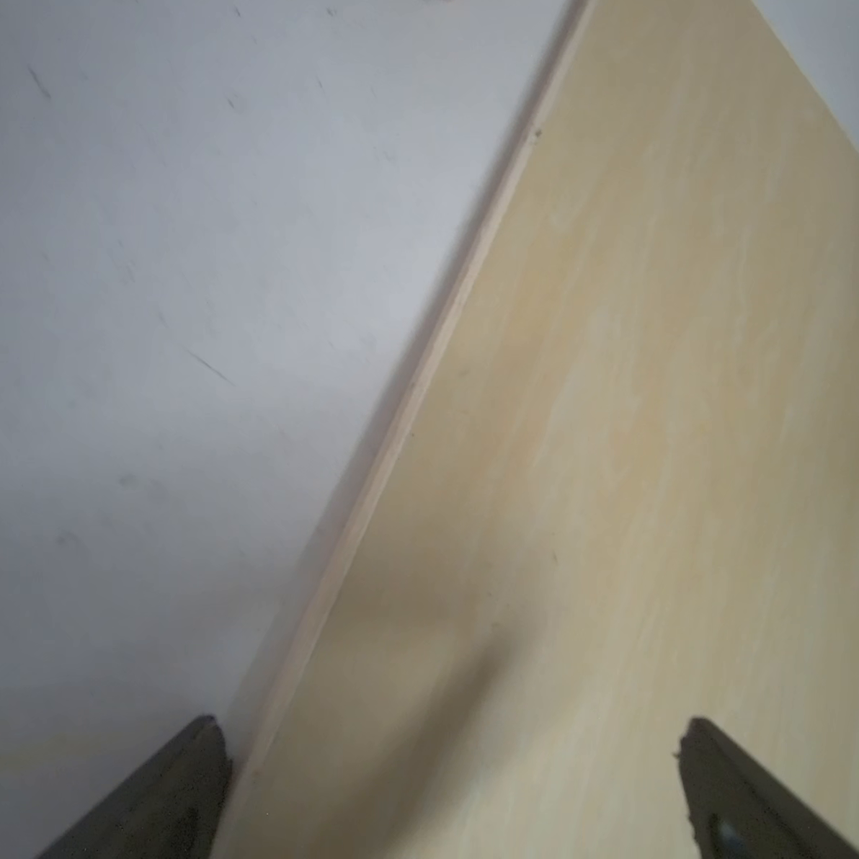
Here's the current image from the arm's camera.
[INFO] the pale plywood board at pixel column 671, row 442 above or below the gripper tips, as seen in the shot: Above.
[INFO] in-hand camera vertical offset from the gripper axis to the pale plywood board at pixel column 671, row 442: 1.9 centimetres up.
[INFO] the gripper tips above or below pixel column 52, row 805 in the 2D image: Above.
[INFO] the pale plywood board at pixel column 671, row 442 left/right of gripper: Right.
